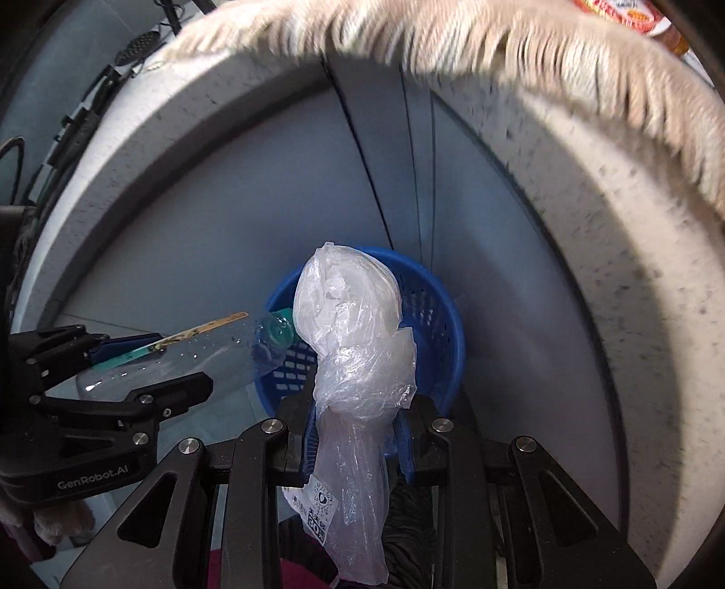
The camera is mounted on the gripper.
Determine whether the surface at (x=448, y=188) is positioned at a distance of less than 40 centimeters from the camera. yes
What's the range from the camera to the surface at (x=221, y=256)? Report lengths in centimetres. ~29.6 centimeters
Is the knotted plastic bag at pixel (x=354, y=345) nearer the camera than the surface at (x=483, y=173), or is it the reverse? the knotted plastic bag at pixel (x=354, y=345)
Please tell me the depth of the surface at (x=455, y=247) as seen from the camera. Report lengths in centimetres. ~26.7 centimeters
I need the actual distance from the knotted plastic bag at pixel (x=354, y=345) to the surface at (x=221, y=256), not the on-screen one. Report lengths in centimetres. ~26.0 centimeters
